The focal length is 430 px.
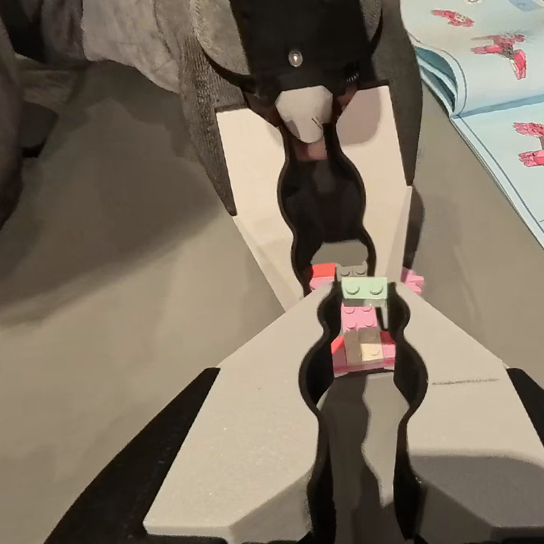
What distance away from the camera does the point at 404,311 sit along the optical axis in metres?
0.11

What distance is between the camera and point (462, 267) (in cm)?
21.0

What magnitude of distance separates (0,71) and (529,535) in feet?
1.18

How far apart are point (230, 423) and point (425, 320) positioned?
55 millimetres

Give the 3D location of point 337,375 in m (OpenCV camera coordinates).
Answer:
(0.030, 0.047, 0.187)

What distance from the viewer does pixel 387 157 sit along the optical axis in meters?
0.18

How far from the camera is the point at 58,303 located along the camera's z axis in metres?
0.25

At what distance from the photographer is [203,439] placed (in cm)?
8.0

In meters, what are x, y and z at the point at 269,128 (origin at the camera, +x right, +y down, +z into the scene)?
(0.002, -0.057, 0.187)

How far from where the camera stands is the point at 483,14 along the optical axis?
347 millimetres

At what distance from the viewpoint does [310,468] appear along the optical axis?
0.07 meters

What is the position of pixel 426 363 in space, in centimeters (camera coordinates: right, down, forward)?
(3.5, 2.1, 8.9)

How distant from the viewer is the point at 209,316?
0.22 meters

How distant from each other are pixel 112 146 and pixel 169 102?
0.171ft

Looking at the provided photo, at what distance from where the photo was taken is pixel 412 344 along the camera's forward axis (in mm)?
96
